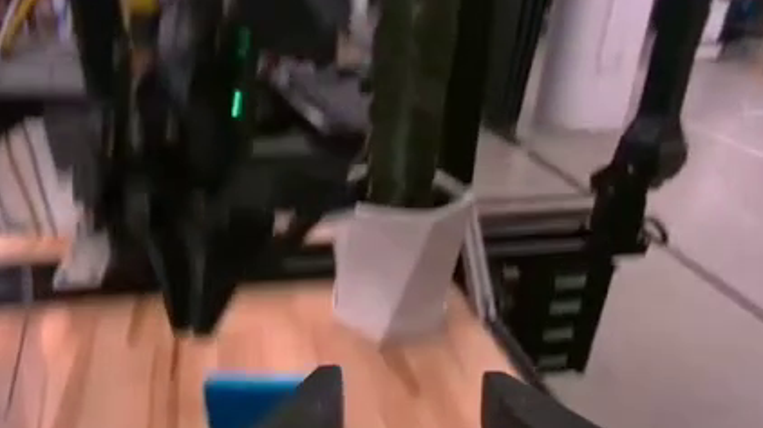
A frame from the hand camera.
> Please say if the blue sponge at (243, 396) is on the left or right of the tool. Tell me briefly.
left
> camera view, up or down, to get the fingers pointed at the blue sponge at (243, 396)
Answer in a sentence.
Head down to aim at the blue sponge at (243, 396).
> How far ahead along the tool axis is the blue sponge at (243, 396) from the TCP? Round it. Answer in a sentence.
I'd say 0.27 meters.
